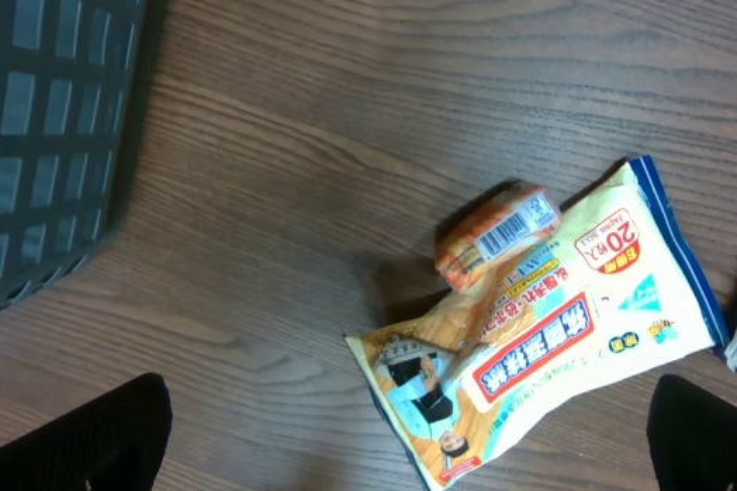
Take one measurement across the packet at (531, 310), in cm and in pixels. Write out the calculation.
True size ~ 21.4 cm
Opposite edges: (373, 392), (678, 235)
Size in pixels = sqrt((678 - 373)**2 + (392 - 235)**2) = 343 px
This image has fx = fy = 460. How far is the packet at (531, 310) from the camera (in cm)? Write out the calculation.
Distance from the camera = focal length * true size / size in pixels = 460 * 21.4 / 343 = 28.7 cm
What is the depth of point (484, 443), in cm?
29.9
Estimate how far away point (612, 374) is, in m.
0.31
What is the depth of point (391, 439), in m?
0.34
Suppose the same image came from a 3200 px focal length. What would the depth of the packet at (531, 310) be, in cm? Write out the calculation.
Distance from the camera = focal length * true size / size in pixels = 3200 * 21.4 / 343 = 199.7 cm
